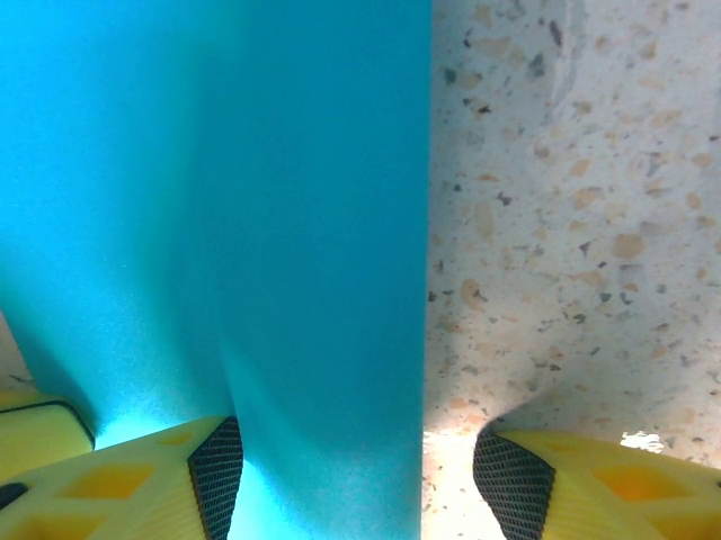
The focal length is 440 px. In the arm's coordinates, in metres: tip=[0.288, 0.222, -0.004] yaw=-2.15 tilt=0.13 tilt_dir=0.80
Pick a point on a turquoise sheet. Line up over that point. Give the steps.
Turquoise sheet: pixel (214, 160)
Going straight down, the gripper lands at: (368, 438)
Gap right in the image ≈ -0.024 m
Gap up in the image ≈ 0.058 m
Image right, in the arm's axes = (cos(yaw), sin(yaw)) = (cos(-2.15), sin(-2.15)) = (-0.547, -0.837)
Image up, in the arm's axes = (-sin(yaw), cos(yaw)) = (0.837, -0.547)
Move = gap right × image right + gap up × image up = -0.024 × (-0.547, -0.837) + 0.058 × (0.837, -0.547) = (0.062, -0.012) m
Target = tip + move = (0.288, 0.222) + (0.062, -0.012) = (0.350, 0.210) m
Length of the move = √(0.062² + (-0.012)²) = 0.063 m
Lined up to begin with (within 0.02 m)? 0.063 ≥ 0.02, so no
